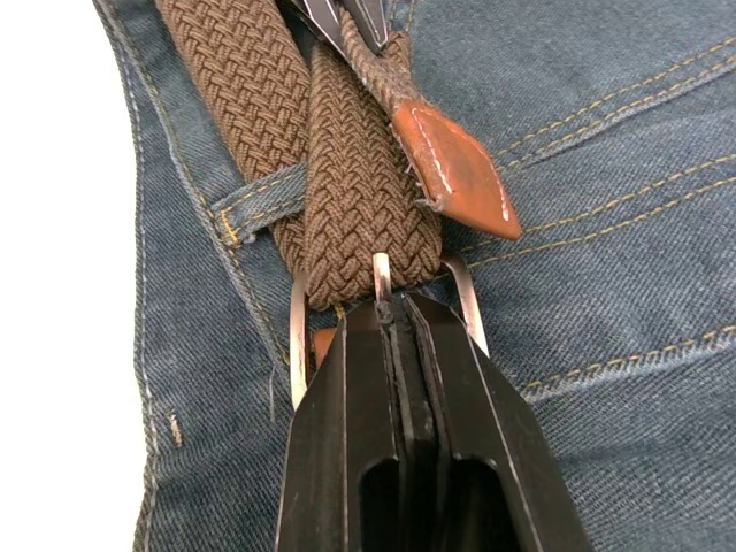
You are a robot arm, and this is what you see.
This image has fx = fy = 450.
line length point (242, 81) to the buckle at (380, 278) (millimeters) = 68
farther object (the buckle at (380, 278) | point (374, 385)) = buckle at (380, 278)
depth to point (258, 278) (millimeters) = 107
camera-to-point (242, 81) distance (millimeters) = 119
